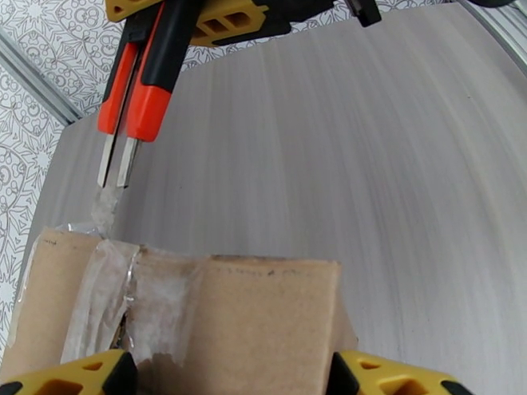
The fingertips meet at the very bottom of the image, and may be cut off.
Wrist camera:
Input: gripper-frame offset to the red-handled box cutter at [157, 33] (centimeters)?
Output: You'd move 2.7 cm to the left, 9.0 cm up and 6.5 cm forward.
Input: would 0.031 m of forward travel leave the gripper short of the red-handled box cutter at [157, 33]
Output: yep
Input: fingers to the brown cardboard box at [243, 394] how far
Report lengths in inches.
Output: It measures 0.5 in.
